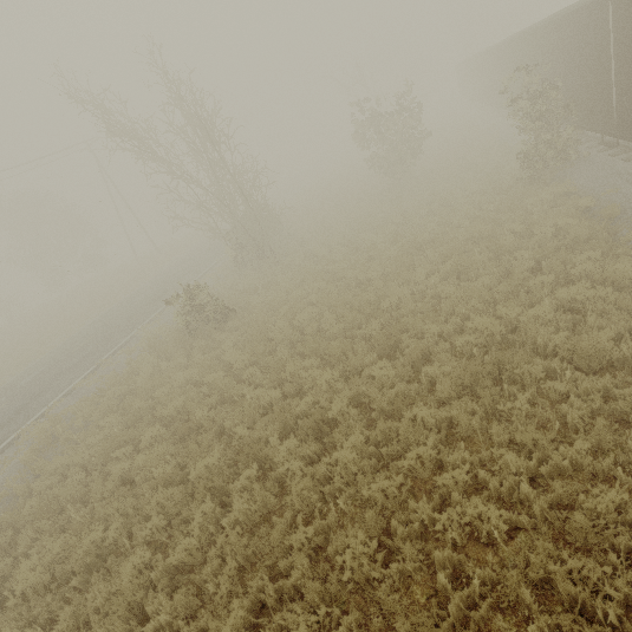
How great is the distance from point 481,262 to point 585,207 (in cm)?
392

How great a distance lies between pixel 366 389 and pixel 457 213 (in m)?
10.3

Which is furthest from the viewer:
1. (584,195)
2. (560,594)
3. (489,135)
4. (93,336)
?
(489,135)

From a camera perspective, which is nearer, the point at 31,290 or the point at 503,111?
the point at 503,111

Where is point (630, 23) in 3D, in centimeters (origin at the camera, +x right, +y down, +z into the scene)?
(783, -730, 937)

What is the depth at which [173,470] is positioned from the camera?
7.89 meters

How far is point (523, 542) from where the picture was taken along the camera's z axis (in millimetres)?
4821

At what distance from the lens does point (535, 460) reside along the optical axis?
536 centimetres

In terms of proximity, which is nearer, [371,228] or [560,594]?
[560,594]

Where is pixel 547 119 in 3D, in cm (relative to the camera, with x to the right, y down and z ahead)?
(846, -717, 1376)

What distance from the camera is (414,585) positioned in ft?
16.0

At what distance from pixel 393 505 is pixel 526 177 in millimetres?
13860

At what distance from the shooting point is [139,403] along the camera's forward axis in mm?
11208

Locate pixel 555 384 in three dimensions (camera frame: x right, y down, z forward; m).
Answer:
(4.01, 1.15, 6.31)

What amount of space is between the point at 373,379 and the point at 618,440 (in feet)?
14.7

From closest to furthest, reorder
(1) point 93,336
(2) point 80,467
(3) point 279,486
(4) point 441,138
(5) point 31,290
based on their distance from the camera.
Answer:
(3) point 279,486 → (2) point 80,467 → (1) point 93,336 → (4) point 441,138 → (5) point 31,290

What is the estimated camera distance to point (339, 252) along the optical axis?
17912 mm

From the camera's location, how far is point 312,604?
4.89 metres

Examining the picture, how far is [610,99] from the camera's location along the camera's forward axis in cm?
1127

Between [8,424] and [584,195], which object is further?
[8,424]

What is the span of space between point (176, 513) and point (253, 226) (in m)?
14.9

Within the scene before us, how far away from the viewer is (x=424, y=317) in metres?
9.96
